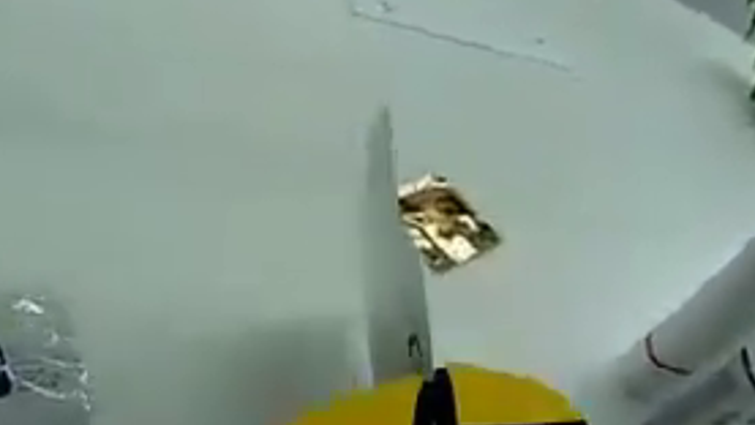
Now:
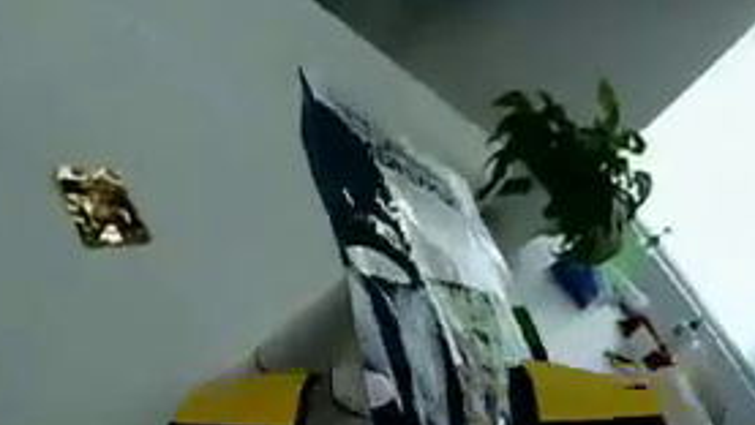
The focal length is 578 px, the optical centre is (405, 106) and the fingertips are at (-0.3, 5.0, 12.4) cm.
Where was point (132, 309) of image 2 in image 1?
[508, 329]
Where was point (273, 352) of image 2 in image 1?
[675, 338]
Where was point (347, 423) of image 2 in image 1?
[754, 402]
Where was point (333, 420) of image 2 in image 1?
[743, 401]
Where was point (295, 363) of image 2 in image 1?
[704, 351]
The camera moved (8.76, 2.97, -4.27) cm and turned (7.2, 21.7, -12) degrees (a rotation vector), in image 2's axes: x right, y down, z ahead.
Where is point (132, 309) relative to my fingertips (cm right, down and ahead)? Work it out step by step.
Match in image 1: (508, 329)
Lens distortion: too large to triangulate
Depth by eye: about 31.9 cm
Right of the camera: about -17.3 cm
Down from the camera: about 12.8 cm
From the fingertips = (right, down, depth) - fingertips = (-17.3, 12.8, 31.9) - (-0.3, 5.0, 12.4) = (-17.0, 7.8, 19.5) cm
If I closed now, would that point be between the fingertips? no
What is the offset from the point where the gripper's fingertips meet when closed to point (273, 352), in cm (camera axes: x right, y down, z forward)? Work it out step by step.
Match in image 1: (675, 338)
Lens distortion: too large to triangulate
Depth by eye: about 32.8 cm
Right of the camera: about -8.2 cm
Down from the camera: about 15.3 cm
From the fingertips = (right, down, depth) - fingertips = (-8.2, 15.3, 32.8) - (-0.3, 5.0, 12.4) = (-7.9, 10.3, 20.4) cm
If I closed now, would that point be between the fingertips? no
